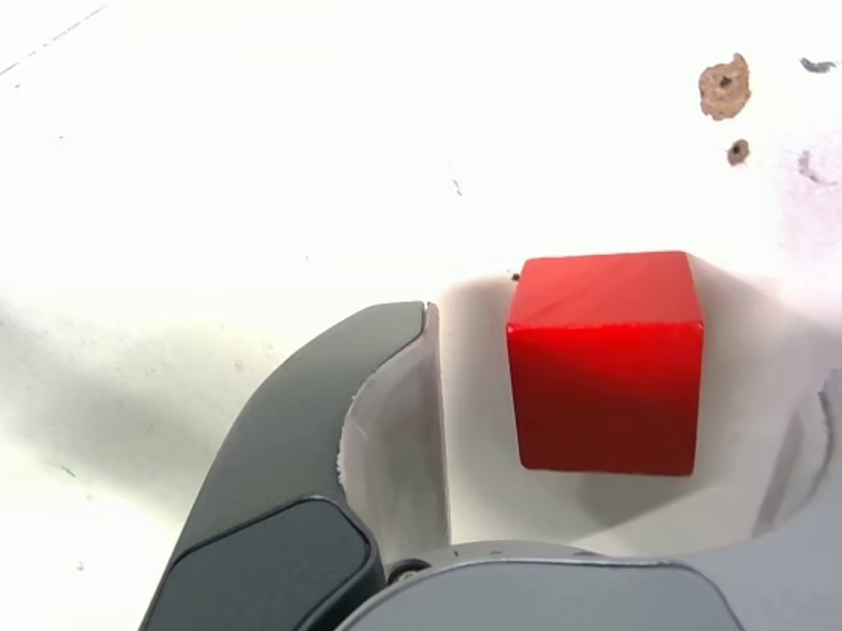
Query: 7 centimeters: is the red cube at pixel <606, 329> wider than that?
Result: no
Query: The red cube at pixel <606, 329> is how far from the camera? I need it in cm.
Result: That's 12.1 centimeters.
